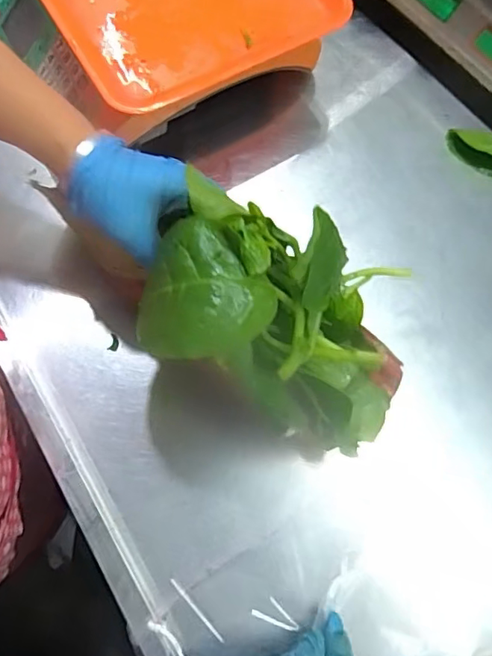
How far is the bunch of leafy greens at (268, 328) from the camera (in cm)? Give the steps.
Edge pixels: (144, 284), (396, 391)
Physical span ≈ 18.8 cm
Apparent span = sqrt((396 - 144)^2 + (391 - 284)^2) = 274 px
Focal length ≈ 530 px
Depth = focal length * physical span / apparent span = 530 * 18.8 / 274 = 36.4 cm
